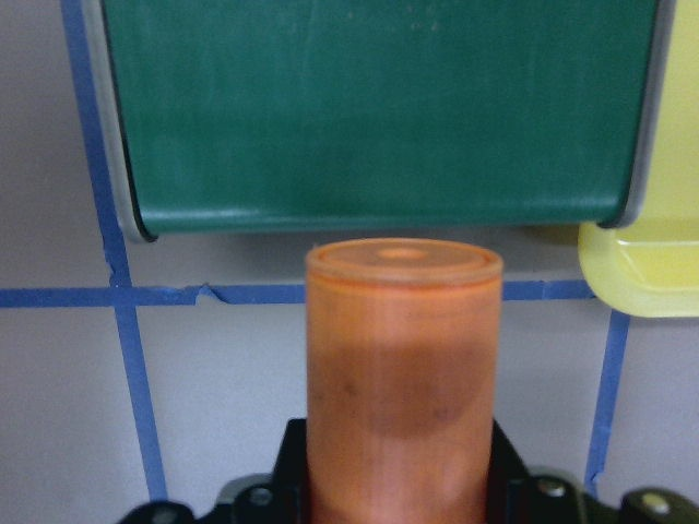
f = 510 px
<question>Roughly how far is the surface at <552, 353> from the surface at <317, 120> in the actual scene? (Unit: centimetres)</question>
<answer>17.3 centimetres</answer>
<question>Distance of the surface at <118, 130> from the lens? (Unit: centimetres)</question>
<answer>14.6 centimetres</answer>
<question>From the viewpoint of this shot, is the surface at <317, 120> under 10 centimetres away? Write 1 for yes and 0 for no.</question>
<answer>0</answer>
<question>Give the depth of the surface at <172, 161> relative to the camera. (Unit: centimetres)</question>
<answer>15.1 centimetres</answer>
<question>How far off is the surface at <596, 412> from the surface at <365, 225>? (Unit: centimetres)</question>
<answer>18.4 centimetres</answer>
<question>Guess how far the surface at <552, 353> is from the lens. (Unit: centimetres)</question>
<answer>25.1 centimetres</answer>
<question>For the surface at <164, 31> and the surface at <365, 225>, whose distance to the camera is larger?</question>
<answer>the surface at <365, 225></answer>
<question>Range to the surface at <596, 412>? (Unit: centimetres)</question>
<answer>26.4 centimetres</answer>
